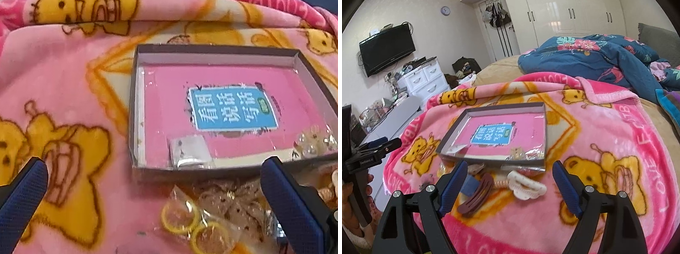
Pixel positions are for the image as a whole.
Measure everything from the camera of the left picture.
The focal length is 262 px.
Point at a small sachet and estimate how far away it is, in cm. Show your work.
Pixel: (191, 151)
Opposite edges: (170, 155), (208, 150)
Size in pixels = √((208 − 170)² + (155 − 150)²) = 38 px
Real size ≈ 4.3 cm
Depth = focal length × real size / size in pixels = 262 × 4.3 / 38 = 29.6 cm
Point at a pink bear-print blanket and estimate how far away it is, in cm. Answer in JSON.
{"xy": [51, 90], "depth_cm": 38.2}
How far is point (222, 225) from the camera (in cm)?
22.0
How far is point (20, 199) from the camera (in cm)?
8.0
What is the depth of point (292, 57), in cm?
44.1
